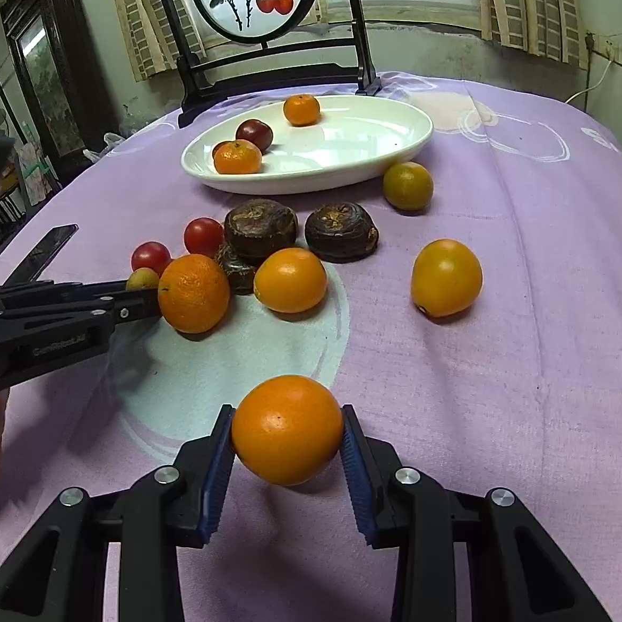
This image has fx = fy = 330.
I'm trying to figure out if the red tomato seen at [205, 234] or the purple cloth is closer to the camera. Which? Reply in plain English.
It's the purple cloth.
How wide does the hand have to open to take the orange seen at [287, 423], in cm? Reply in plain English.
3.4 cm
When you look at this photo, can you tell me which of the two, the oval white plate or the orange seen at [287, 423], is positioned farther away from the camera that took it? Reply in plain English.
That's the oval white plate.
